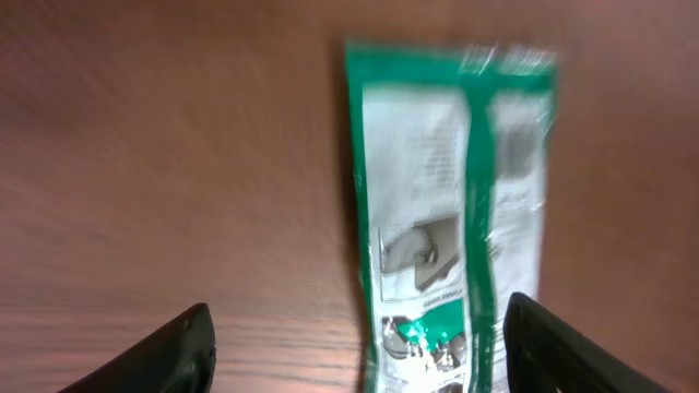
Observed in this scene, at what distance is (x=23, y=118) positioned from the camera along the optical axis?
12.0 cm

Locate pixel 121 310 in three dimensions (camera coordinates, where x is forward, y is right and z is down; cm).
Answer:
(14.1, -9.2, 4.5)

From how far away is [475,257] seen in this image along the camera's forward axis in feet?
0.64

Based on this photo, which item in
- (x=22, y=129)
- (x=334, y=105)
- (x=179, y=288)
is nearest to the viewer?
(x=22, y=129)

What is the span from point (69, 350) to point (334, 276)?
0.11 metres

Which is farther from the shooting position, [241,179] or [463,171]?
[463,171]

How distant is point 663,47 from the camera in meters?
0.29

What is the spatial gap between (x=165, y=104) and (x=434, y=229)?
132 millimetres

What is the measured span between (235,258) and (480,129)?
0.455 feet

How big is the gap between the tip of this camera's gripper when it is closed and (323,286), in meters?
0.09

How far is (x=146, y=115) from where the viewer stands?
136 millimetres

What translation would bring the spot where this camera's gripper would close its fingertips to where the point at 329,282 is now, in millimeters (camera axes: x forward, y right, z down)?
(85, -10, 9)

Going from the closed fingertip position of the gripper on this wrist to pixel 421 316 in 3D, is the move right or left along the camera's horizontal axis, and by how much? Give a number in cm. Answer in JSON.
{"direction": "right", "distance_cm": 3.6}

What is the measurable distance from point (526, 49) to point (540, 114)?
0.146 ft

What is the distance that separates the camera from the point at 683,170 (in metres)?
0.33

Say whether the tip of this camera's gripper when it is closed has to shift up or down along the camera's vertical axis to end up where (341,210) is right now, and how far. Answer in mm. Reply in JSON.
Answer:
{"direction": "up", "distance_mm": 27}

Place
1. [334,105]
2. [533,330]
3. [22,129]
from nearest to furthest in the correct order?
[533,330], [22,129], [334,105]

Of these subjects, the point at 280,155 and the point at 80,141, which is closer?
the point at 80,141

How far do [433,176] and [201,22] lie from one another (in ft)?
0.40

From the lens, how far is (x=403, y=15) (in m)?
0.18

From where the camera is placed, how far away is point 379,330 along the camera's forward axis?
0.578 feet

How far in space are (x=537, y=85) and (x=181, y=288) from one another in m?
0.22

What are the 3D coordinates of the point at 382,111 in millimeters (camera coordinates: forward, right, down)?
(160, 14, -39)

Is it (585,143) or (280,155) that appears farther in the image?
(585,143)

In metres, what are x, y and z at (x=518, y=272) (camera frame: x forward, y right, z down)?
(0.214, 0.102, 0.045)

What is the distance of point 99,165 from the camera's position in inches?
5.17

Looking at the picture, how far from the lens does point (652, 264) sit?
1.077 feet
